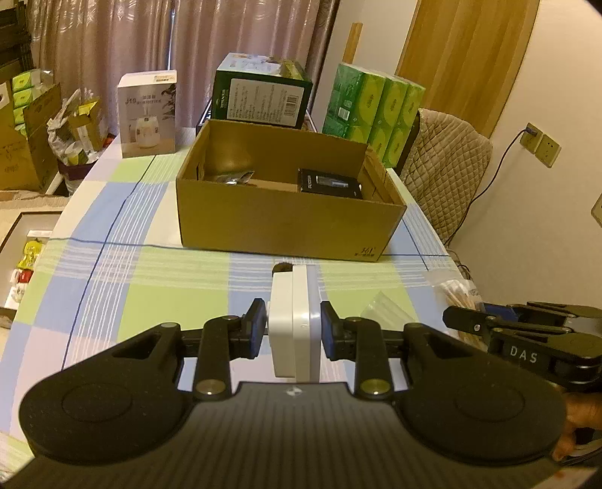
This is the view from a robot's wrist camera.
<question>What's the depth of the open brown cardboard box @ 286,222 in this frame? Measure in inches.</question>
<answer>15.9 inches</answer>
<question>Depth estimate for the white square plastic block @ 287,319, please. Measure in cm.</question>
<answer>12.9 centimetres</answer>
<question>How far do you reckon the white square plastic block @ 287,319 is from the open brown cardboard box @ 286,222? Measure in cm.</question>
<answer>28.2 centimetres</answer>
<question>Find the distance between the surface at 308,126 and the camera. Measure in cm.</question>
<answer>64.6 centimetres</answer>
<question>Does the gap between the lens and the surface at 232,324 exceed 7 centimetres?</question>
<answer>yes</answer>
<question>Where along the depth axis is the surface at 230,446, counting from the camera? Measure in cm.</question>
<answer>4.1 centimetres</answer>
